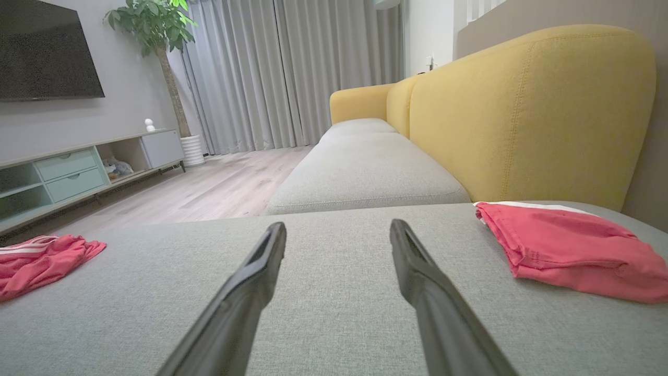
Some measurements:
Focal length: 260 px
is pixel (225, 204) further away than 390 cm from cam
no
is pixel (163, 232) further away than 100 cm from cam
no
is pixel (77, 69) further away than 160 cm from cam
yes
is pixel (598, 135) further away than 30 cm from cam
yes
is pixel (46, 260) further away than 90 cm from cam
no
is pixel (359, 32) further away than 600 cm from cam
no
